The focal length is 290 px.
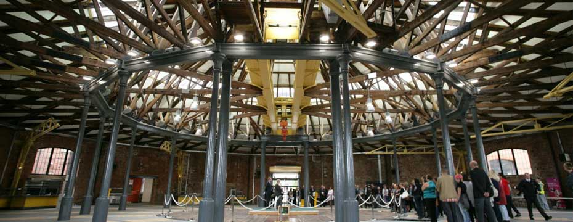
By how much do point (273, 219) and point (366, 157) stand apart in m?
17.6

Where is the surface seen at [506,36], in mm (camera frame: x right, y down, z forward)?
(6056, -2047, 8125)

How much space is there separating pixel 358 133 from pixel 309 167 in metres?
8.30

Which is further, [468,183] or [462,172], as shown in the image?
[462,172]

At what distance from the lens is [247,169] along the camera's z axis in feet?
90.8

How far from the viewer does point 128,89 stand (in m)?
12.5

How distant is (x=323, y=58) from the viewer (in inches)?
344

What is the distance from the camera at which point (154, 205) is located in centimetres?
2202

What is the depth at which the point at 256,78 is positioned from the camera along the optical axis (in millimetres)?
11586

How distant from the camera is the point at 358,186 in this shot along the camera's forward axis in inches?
920

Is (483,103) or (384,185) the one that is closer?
(483,103)

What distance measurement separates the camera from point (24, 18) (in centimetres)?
898

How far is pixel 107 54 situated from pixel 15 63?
3681 millimetres

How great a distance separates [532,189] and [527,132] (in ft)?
36.8

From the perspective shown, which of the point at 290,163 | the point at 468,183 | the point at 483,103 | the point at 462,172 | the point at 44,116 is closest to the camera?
the point at 468,183

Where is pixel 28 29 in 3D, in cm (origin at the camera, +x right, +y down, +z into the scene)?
(-679, -213, 776)

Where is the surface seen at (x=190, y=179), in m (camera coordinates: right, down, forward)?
(-8.49, 6.05, 25.94)

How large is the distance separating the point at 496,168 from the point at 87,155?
29.1 metres

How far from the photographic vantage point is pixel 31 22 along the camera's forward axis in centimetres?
759

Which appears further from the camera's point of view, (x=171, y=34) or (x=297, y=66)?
(x=297, y=66)

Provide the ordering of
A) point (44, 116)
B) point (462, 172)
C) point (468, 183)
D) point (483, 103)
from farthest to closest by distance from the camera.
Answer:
point (44, 116)
point (483, 103)
point (462, 172)
point (468, 183)

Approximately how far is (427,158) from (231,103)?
61.5 feet

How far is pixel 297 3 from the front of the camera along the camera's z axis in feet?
26.1
